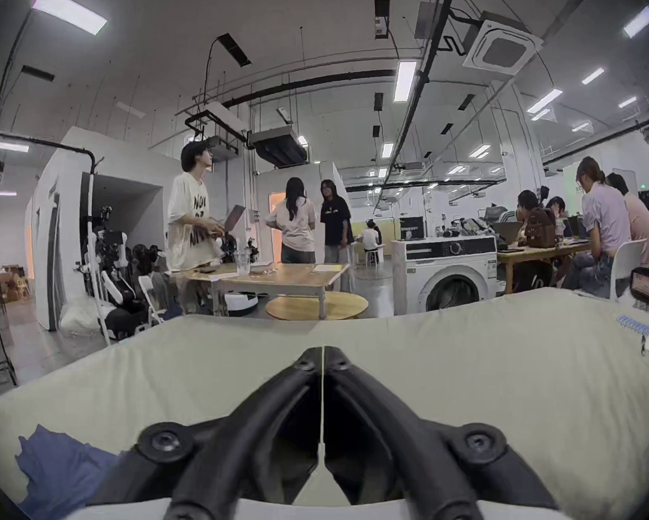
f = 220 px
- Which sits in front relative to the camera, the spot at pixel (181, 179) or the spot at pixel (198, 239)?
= spot at pixel (181, 179)
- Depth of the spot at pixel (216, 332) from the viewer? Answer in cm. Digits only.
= 79
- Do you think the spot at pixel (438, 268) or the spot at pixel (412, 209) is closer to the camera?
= spot at pixel (438, 268)
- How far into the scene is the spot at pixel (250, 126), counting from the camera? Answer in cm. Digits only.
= 521
